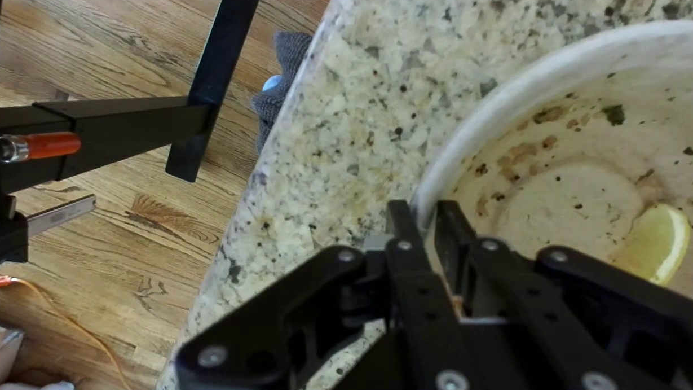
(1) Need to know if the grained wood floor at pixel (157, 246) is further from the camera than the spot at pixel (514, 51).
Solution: yes
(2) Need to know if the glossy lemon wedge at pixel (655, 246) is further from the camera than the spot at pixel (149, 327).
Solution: no
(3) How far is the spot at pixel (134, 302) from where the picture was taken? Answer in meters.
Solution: The distance between the lens and the spot at pixel (134, 302) is 1.283 meters.
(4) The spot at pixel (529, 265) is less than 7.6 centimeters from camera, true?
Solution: no
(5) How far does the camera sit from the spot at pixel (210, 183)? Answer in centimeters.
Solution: Seen from the camera, the spot at pixel (210, 183) lies at a depth of 119.4 centimeters.
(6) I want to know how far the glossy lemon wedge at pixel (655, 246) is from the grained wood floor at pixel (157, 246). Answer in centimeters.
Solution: As the crow flies, the glossy lemon wedge at pixel (655, 246) to the grained wood floor at pixel (157, 246) is 126.5 centimeters.
